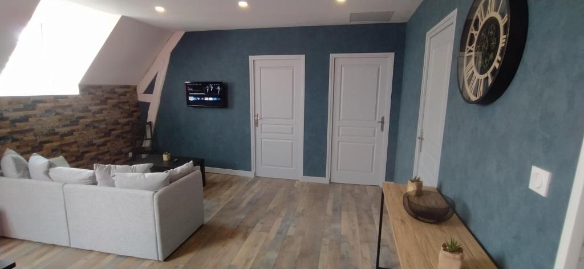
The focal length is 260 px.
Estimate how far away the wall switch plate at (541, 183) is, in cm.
97.9
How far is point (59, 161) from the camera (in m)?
3.070
